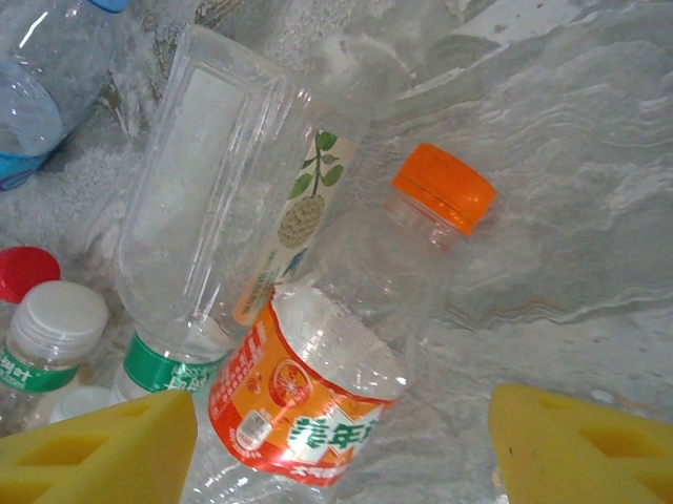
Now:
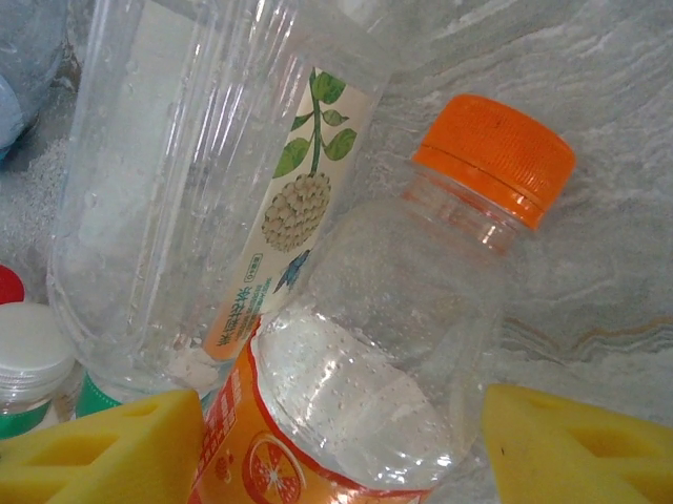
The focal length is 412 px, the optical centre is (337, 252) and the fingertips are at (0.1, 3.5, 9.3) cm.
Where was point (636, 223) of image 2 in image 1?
[521, 235]
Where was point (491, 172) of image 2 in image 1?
[440, 198]
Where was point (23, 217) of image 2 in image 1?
[56, 211]
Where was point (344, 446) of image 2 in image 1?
[337, 368]
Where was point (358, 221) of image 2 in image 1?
[352, 221]
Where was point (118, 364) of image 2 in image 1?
[169, 324]
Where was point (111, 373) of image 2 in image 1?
[162, 331]
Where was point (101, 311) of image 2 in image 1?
[158, 286]
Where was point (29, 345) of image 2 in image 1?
[70, 315]
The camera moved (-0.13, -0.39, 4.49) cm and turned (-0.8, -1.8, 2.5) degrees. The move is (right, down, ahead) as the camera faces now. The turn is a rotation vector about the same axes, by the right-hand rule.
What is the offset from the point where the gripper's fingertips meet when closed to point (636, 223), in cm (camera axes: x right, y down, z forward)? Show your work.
In image 1: (521, 235)
Lens distortion: small
With the camera's turn undone = (521, 235) rotated by (0.8, 1.8, -2.5) degrees = (536, 221)
Parallax in x = 536 - 636 = -100 px
Pixels from centre = 536 - 337 = 199 px
Depth = (focal length × move right - pixels from centre × move ahead) / parallax = (412 × (-0.13) - 199 × 4.49) / (-100) = (-53.56 - 893.51) / (-100) = -947.07 / (-100) = 9.5 cm
Right of the camera = (x - centre x) × depth / focal length = (636 - 337) × 9.5 / 412 = 6.9 cm
Down from the camera = (y - centre y) × depth / focal length = (223 - 252) × 9.5 / 412 = -0.7 cm
From the fingertips = (right, down, depth) - fingertips = (6.9, -0.7, 9.5) - (0.1, 3.5, 9.3) = (6.8, -4.2, 0.2) cm
Between the fingers? no
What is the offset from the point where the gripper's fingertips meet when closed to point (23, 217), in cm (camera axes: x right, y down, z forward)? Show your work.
In image 1: (56, 211)
Lens distortion: small
With the camera's turn undone = (56, 211) rotated by (0.8, 1.8, -2.5) degrees = (73, 218)
Parallax in x = 73 - 23 = 50 px
Pixels from centre = 73 - 337 = -264 px
Depth = (focal length × move right - pixels from centre × move ahead) / parallax = (412 × (-0.13) - (-264) × 4.49) / 50 = (-53.56 - (-1185.36)) / 50 = 1131.8 / 50 = 22.6 cm
Right of the camera ≈ -17.4 cm
Down from the camera ≈ -1.9 cm
From the fingertips = (right, down, depth) - fingertips = (-17.4, -1.9, 22.6) - (0.1, 3.5, 9.3) = (-17.5, -5.4, 13.3) cm
Between the fingers? no
